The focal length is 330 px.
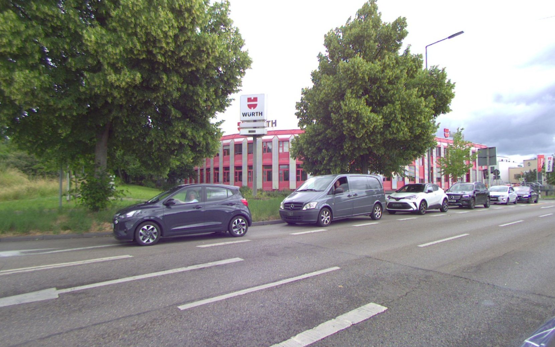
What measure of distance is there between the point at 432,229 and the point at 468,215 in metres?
5.55

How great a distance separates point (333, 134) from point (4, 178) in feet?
81.5

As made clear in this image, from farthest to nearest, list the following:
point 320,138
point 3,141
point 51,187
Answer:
1. point 51,187
2. point 320,138
3. point 3,141

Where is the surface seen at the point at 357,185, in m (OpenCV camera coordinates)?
(3.04, 0.44, 12.81)

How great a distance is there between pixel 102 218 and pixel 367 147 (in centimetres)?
1308

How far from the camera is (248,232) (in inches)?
390

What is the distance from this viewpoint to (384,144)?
60.4 feet

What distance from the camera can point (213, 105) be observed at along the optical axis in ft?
38.2

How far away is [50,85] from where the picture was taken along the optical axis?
976cm

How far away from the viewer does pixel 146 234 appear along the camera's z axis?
25.6 ft

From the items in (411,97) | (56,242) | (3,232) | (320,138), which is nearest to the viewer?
(56,242)

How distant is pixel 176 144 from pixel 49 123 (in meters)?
4.50

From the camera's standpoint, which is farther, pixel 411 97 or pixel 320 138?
pixel 320 138

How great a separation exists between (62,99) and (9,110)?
1.99 meters

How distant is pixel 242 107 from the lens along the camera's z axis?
89.4 ft

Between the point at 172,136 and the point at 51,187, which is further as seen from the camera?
the point at 51,187

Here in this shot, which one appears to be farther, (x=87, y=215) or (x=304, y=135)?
(x=304, y=135)

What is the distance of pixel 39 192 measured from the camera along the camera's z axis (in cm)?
2480

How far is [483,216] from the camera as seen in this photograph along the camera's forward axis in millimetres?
14456

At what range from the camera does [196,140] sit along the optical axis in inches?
479

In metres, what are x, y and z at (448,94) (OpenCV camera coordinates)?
(9.45, -4.21, 18.71)

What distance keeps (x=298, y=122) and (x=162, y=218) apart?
1642 cm

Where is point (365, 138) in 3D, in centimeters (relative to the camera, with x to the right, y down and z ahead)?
(456, -172, 1731)
